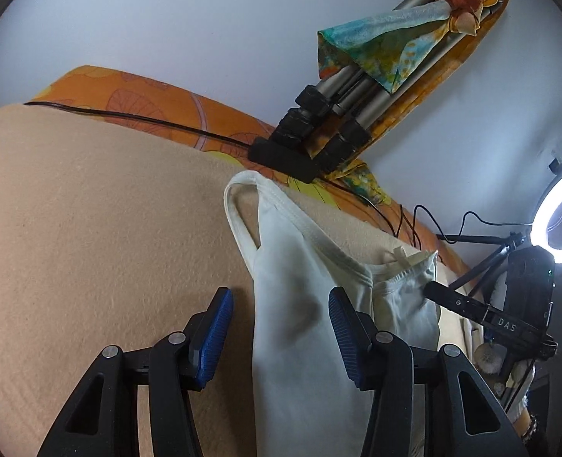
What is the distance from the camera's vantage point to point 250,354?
0.112m

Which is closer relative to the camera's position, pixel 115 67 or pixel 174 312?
pixel 174 312

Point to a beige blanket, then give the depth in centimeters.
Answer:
(95, 245), 9.5 centimeters

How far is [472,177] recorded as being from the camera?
316mm

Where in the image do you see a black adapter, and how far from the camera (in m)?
(283,160), 0.216 m

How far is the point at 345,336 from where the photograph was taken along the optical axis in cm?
8.7

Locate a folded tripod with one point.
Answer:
(337,103)

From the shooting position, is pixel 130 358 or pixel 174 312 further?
pixel 174 312

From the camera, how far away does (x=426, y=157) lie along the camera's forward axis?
11.74 inches

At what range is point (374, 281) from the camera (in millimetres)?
172

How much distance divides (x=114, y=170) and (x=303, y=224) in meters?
0.132

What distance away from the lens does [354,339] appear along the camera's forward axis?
7.7 cm

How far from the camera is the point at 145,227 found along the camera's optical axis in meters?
0.117

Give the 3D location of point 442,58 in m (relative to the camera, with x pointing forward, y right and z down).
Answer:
(0.144, 0.157, -0.167)

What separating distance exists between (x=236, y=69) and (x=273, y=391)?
0.280 meters

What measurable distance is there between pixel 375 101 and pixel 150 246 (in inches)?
8.42

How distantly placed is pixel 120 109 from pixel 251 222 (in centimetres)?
15.5

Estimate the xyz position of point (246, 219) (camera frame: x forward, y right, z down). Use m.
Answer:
(0.157, -0.023, -0.006)

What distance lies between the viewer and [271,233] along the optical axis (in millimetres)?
149

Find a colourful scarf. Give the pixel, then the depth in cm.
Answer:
[379,49], 13.2 cm

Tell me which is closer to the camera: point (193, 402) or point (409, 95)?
point (193, 402)
